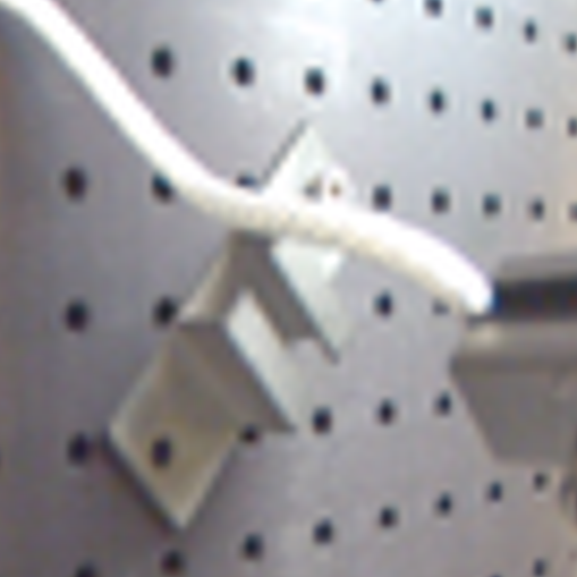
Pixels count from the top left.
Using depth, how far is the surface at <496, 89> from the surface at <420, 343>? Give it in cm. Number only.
7.6
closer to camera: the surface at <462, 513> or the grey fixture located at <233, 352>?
grey fixture located at <233, 352>
